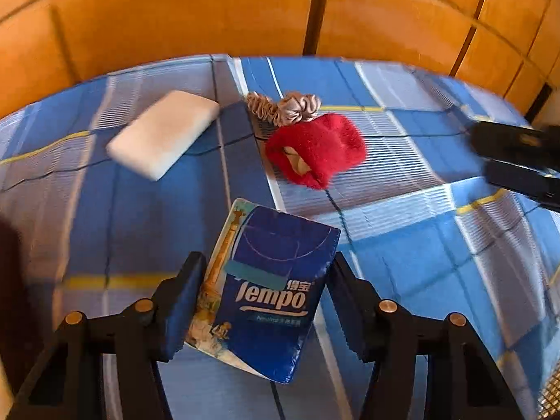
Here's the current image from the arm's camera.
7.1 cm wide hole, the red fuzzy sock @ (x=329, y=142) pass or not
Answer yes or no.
Yes.
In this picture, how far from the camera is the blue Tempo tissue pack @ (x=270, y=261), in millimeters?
Approximately 97 mm.
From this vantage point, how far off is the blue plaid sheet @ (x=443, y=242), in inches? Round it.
Approximately 7 in.
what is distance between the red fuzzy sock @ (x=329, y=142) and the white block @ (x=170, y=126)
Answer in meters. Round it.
Approximately 0.13 m.
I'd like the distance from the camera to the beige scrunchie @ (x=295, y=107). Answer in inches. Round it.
Approximately 7 in.
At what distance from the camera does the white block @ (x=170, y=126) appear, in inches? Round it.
Approximately 8 in.
